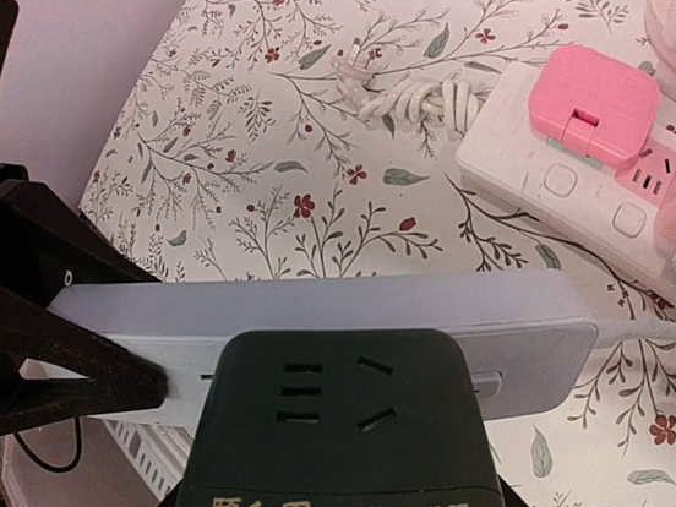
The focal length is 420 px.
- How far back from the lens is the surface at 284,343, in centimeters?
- 8.8 centimeters
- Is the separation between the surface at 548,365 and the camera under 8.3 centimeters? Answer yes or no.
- No
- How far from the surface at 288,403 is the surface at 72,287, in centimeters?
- 9.1 centimeters
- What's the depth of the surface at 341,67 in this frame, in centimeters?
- 27.7 centimeters
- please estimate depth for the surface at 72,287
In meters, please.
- 0.118 meters
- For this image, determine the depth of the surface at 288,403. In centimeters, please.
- 7.4 centimeters
